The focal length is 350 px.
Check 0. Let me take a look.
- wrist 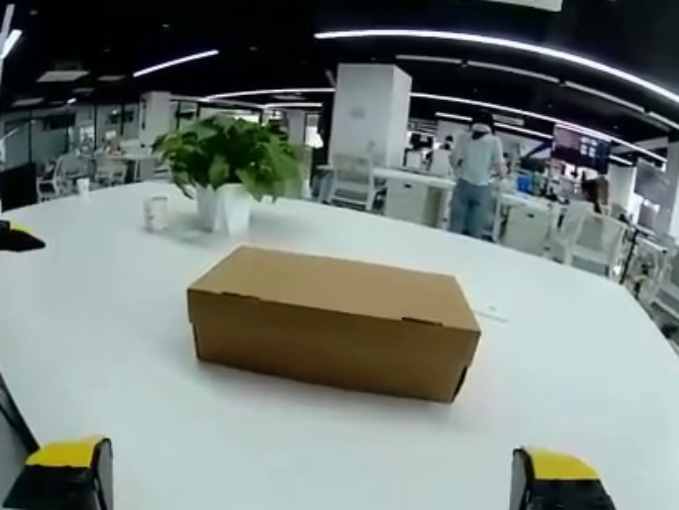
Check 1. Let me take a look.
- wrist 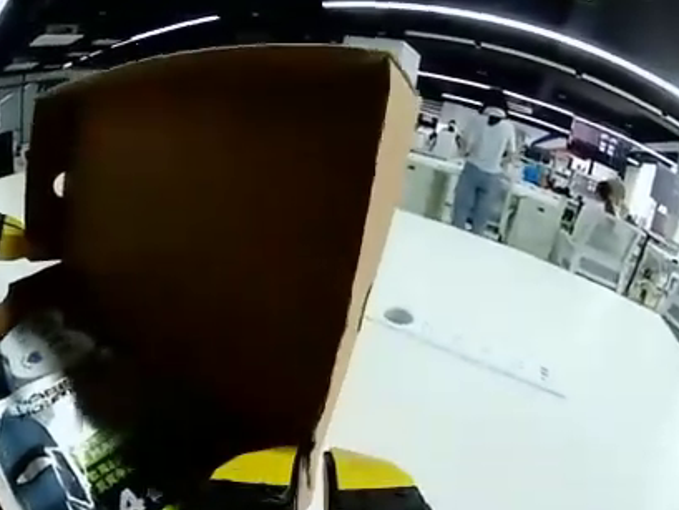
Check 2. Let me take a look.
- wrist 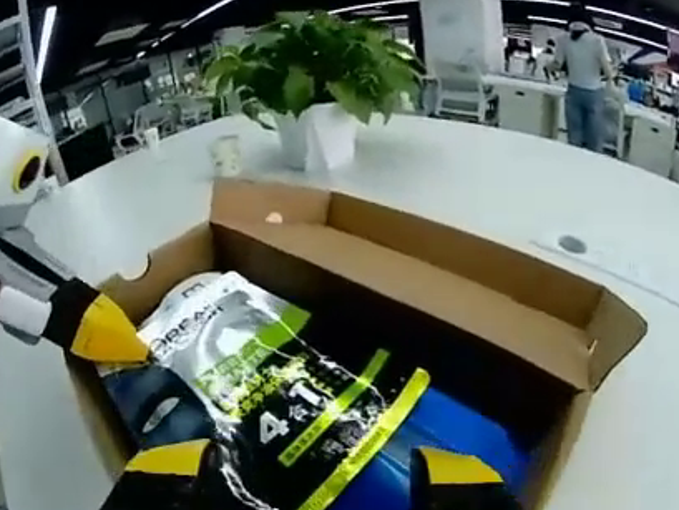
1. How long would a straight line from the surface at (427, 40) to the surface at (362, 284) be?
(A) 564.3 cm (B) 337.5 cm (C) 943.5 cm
(A) 564.3 cm
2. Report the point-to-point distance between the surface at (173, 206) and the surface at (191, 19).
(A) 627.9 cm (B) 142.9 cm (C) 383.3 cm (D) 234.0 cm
(A) 627.9 cm
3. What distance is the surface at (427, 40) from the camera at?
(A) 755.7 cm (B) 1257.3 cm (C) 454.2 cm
(C) 454.2 cm
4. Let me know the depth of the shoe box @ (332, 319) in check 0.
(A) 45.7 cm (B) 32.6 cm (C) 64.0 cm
(B) 32.6 cm
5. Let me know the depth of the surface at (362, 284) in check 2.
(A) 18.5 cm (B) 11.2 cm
(A) 18.5 cm
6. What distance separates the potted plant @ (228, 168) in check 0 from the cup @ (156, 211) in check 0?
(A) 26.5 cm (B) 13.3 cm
(A) 26.5 cm
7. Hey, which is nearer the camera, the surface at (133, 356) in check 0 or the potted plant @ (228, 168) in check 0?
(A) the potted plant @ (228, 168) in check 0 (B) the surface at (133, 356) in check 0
(B) the surface at (133, 356) in check 0
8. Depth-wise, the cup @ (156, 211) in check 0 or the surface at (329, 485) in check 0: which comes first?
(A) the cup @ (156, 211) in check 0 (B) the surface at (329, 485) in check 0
(B) the surface at (329, 485) in check 0
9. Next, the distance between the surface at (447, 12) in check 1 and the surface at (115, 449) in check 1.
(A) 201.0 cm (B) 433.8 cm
(B) 433.8 cm
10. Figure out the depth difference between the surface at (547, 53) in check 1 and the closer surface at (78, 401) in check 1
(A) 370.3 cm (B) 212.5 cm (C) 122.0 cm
(A) 370.3 cm
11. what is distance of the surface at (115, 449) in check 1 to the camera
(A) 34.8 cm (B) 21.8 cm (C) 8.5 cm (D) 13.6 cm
(D) 13.6 cm
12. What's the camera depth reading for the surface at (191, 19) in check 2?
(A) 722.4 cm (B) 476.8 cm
(B) 476.8 cm
